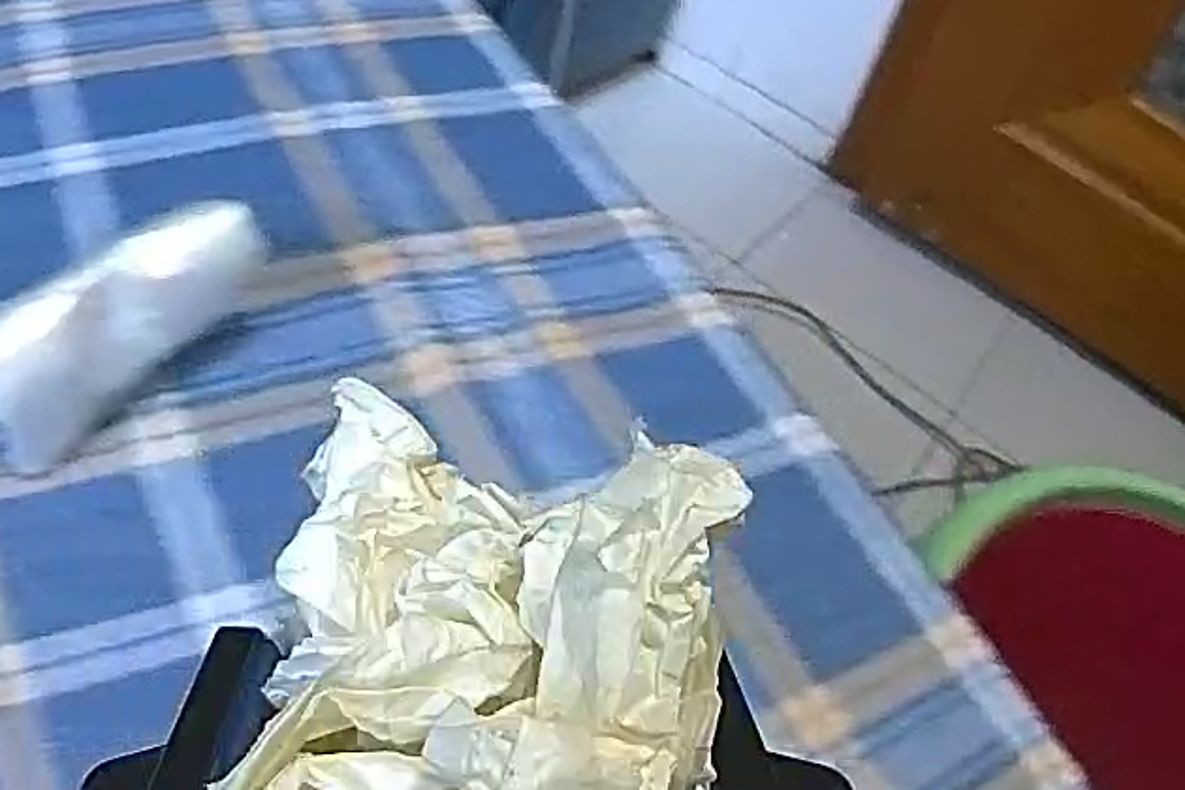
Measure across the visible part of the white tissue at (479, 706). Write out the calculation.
Physical size: about 3.9 cm
Endpoints: (282, 662), (708, 758)
Size in pixels = sqrt((708 - 282)^2 + (758 - 662)^2) = 437 px
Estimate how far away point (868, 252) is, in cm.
136.3
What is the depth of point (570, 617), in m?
0.101
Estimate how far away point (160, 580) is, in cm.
22.5
